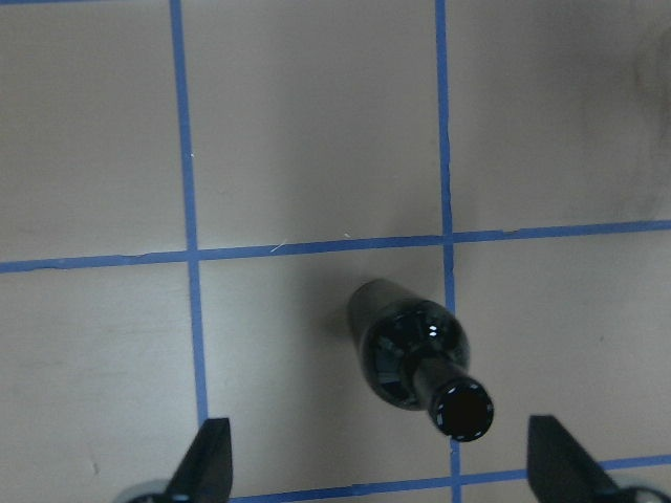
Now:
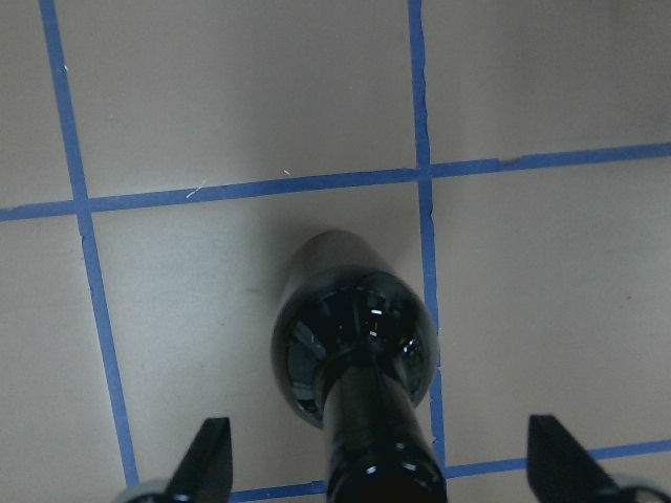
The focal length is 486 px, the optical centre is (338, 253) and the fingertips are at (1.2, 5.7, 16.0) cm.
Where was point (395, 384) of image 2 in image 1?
[453, 363]
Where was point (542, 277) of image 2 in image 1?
[536, 320]
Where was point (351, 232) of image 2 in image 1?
[393, 281]
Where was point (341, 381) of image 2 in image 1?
[421, 365]
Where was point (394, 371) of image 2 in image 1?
[449, 359]
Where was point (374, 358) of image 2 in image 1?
[436, 352]
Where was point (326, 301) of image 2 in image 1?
[398, 321]
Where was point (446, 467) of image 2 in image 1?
[460, 475]
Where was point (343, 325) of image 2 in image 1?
[411, 335]
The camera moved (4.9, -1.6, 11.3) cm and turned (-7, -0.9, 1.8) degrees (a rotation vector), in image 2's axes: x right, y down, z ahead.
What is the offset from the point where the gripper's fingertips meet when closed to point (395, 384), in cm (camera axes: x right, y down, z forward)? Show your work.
Match in image 1: (453, 363)
Lens distortion: small
With the camera's turn undone = (453, 363) rotated by (7, 0.9, -1.8) degrees = (461, 299)
Disparity in y = 299 − 384 = -85 px
Pixels from centre = 299 − 253 = 46 px
Depth = (focal length × move down − pixels from centre × move ahead) / disparity = (486 × (-1.6) − 46 × 11.3) / (-85) = (-777.6 − 519.8) / (-85) = -1297.4 / (-85) = 15.3 cm
Right of the camera = (x − centre x) × depth / focal length = (395 − 338) × 15.3 / 486 = 1.8 cm
Down from the camera = (y − centre y) × depth / focal length = (384 − 253) × 15.3 / 486 = 4.1 cm
From the fingertips = (right, down, depth) − fingertips = (1.8, 4.1, 15.3) − (1.2, 5.7, 16.0) = (0.6, -1.6, -0.7) cm
Between the fingers? maybe
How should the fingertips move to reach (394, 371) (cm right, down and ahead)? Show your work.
Match in image 1: (449, 359)
Lens distortion: small
With the camera's turn undone = (449, 359) rotated by (7, 0.9, -1.8) degrees = (457, 295)
Disparity in y = 295 − 371 = -76 px
Pixels from centre = 295 − 253 = 42 px
Depth = (focal length × move down − pixels from centre × move ahead) / disparity = (486 × (-1.6) − 42 × 11.3) / (-76) = (-777.6 − 474.6) / (-76) = -1252.2 / (-76) = 16.5 cm
Right of the camera = (x − centre x) × depth / focal length = (394 − 338) × 16.5 / 486 = 1.9 cm
Down from the camera = (y − centre y) × depth / focal length = (371 − 253) × 16.5 / 486 = 4.0 cm
From the fingertips = (right, down, depth) − fingertips = (1.9, 4.0, 16.5) − (1.2, 5.7, 16.0) = (0.7, -1.7, 0.5) cm
Between the fingers? maybe
